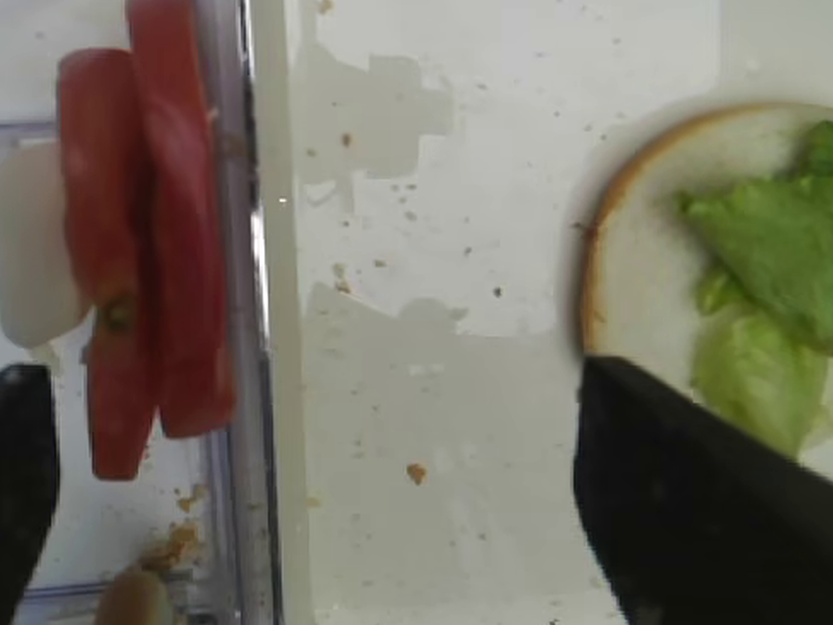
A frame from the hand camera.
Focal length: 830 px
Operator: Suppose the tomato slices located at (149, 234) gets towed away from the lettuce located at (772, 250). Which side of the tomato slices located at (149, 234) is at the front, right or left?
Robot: Left
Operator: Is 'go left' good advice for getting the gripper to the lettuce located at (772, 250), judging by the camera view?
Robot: No
